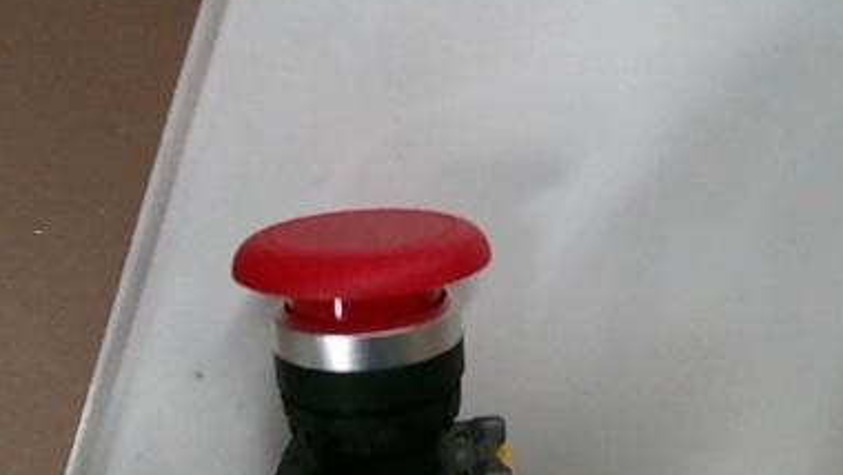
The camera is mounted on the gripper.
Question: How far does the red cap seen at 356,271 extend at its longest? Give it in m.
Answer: About 0.036m

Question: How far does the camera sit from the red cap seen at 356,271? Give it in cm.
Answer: About 12.1cm

